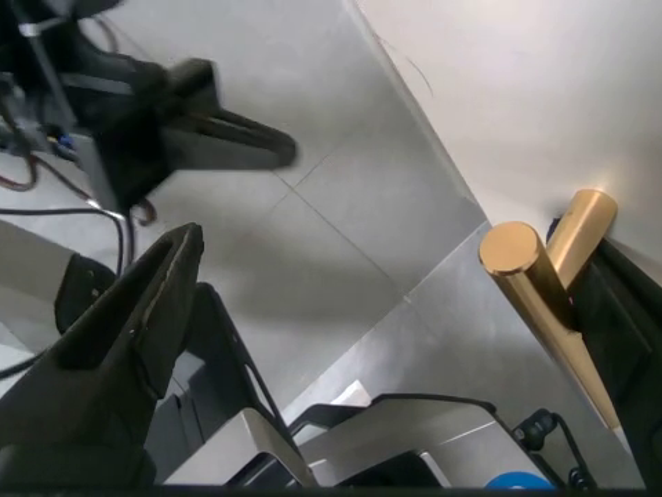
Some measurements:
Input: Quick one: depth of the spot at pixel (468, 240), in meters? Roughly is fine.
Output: 0.87 m
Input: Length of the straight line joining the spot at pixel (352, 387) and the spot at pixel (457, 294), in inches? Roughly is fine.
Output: 11 in
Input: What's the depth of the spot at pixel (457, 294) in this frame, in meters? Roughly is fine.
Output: 0.85 m
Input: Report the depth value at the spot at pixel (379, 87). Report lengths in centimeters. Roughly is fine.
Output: 62 cm
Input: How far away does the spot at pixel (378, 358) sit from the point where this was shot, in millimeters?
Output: 910 mm
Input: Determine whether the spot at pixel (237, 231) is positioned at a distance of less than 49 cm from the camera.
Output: no
